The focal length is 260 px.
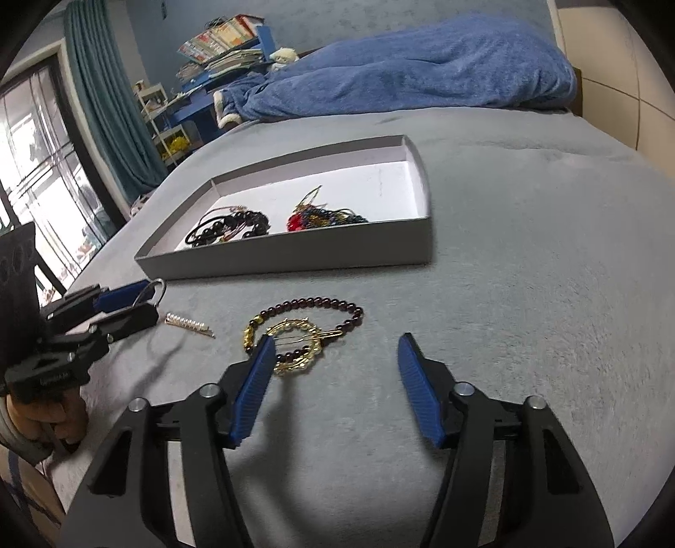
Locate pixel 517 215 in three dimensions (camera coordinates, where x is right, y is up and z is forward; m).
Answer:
(0.160, 0.054, 0.180)

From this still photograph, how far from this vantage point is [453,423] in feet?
0.202

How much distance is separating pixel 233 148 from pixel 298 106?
0.332 meters

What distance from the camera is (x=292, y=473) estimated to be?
3.64 inches

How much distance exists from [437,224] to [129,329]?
24.1 centimetres

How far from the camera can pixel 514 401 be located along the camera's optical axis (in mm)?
89

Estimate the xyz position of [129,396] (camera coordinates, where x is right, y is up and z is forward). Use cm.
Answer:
(-16.1, -9.4, 13.9)

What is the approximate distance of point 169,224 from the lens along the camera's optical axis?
10.97 inches

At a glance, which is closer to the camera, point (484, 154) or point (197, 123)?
point (484, 154)

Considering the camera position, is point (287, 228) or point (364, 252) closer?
point (364, 252)

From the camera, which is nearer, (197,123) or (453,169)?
(453,169)

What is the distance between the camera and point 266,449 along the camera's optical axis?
10.3cm

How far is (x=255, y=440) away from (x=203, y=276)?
0.525ft

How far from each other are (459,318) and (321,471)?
0.348ft

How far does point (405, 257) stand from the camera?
6.53 inches

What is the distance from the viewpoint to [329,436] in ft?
0.341

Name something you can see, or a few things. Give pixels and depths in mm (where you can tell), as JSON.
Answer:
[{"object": "dark red bead bracelet", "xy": [320, 301]}, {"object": "gold bracelet", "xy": [295, 350]}, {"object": "curtain", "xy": [105, 105]}, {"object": "pearl hair clip", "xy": [187, 324], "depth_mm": 178}, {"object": "grey tray", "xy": [295, 253], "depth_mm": 179}]

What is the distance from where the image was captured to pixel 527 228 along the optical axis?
0.166 m
